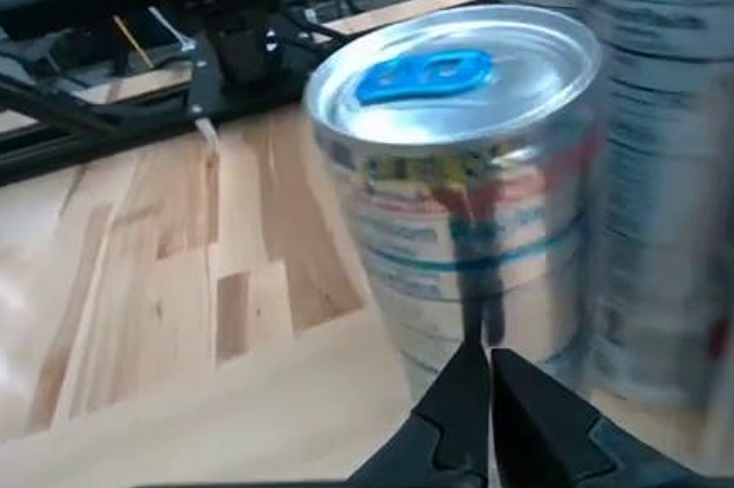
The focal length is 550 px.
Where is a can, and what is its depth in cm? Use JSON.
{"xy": [455, 106], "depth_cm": 9.0}
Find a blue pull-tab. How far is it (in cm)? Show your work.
Position in the image: (440, 73)
Endpoints: (359, 84), (490, 68)
Apparent span = √((490 - 359)² + (84 - 68)²) = 132 px
True span ≈ 2.3 cm
Distance from the camera = focal length × true span / apparent span = 550 × 2.3 / 132 = 9.6 cm
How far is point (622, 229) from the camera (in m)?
0.141
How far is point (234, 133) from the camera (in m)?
0.484
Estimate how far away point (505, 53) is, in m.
0.101
